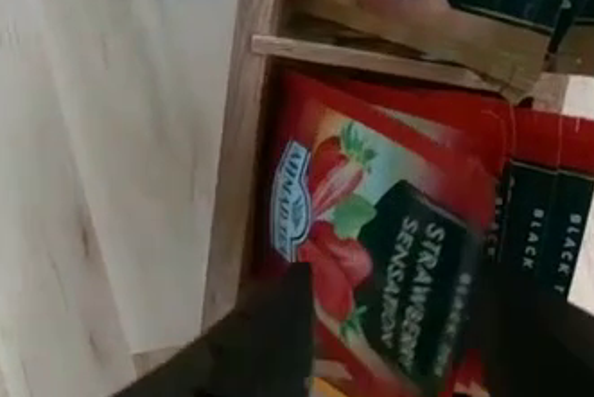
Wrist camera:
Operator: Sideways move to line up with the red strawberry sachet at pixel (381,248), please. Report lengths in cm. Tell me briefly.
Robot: Just about 0.3 cm to the left.
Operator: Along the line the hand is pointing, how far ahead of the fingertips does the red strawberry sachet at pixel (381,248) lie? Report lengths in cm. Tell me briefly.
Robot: Roughly 2.5 cm ahead of the tips.
